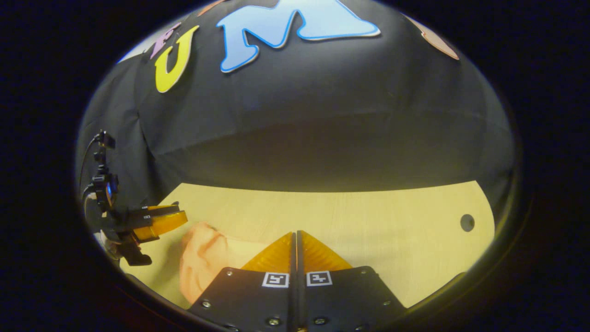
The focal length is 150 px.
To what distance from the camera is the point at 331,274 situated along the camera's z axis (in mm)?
62

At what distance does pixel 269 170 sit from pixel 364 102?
0.265 metres

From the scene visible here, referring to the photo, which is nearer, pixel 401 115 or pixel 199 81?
pixel 401 115

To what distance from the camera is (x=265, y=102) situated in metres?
0.260

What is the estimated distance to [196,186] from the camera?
482 mm

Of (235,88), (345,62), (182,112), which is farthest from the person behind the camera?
(182,112)

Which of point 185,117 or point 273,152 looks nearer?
point 273,152

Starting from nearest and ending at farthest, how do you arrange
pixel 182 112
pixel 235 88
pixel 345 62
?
1. pixel 345 62
2. pixel 235 88
3. pixel 182 112

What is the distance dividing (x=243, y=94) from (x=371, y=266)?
424 millimetres

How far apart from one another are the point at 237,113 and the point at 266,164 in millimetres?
154

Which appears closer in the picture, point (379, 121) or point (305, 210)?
point (379, 121)

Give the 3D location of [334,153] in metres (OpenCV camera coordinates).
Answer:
(0.075, -0.036, 0.277)

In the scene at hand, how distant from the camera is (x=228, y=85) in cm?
26.0

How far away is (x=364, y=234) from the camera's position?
0.692ft

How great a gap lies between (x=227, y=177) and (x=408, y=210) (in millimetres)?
481

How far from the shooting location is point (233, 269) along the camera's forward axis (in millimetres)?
63

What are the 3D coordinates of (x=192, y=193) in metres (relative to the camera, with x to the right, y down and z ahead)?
(-0.376, 0.099, 0.439)

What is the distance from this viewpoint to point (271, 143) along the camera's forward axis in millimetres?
307

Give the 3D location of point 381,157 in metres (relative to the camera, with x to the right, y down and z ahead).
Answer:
(0.165, -0.028, 0.250)

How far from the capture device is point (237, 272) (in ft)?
0.201

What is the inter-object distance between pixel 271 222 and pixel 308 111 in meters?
0.254

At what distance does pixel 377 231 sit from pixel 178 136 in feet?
2.218

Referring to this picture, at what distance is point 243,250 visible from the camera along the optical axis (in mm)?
222
